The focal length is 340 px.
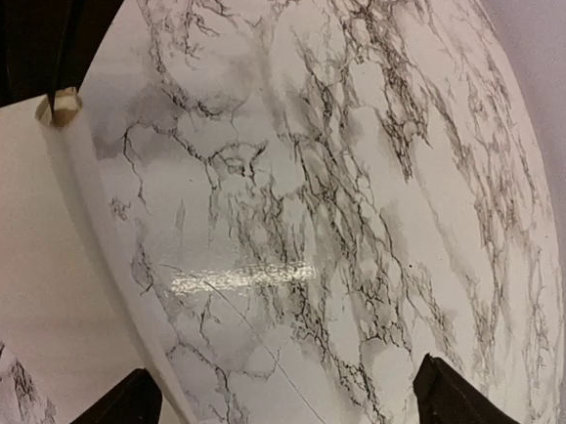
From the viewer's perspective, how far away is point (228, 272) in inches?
8.55

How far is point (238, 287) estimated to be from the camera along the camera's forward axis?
0.218 metres

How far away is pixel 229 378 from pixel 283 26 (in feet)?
0.950

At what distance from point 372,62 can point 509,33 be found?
1.271 feet

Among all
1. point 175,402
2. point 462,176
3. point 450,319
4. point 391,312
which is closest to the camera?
point 175,402

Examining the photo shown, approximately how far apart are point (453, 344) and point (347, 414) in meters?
0.127

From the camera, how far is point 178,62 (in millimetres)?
233

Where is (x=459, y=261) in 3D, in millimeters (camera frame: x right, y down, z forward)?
(173, 48, 298)

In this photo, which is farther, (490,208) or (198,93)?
(490,208)

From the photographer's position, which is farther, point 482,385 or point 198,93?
point 482,385

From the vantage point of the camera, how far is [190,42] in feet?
0.788

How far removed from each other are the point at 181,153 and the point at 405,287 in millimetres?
205

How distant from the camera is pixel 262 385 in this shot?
20.9cm

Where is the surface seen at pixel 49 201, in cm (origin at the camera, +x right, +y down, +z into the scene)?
(-6.8, -0.3, 8.2)

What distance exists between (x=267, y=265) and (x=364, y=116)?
0.516 ft

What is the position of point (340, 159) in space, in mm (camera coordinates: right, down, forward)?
(46, -42, 267)

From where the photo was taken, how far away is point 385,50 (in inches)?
12.59

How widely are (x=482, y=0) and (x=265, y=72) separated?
53.0cm

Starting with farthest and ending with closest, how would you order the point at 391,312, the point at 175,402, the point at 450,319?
1. the point at 450,319
2. the point at 391,312
3. the point at 175,402

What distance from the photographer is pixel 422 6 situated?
37.5 centimetres

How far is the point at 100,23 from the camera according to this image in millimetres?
79

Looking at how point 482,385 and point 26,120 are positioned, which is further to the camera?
point 482,385

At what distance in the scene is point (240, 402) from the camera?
20.1 centimetres
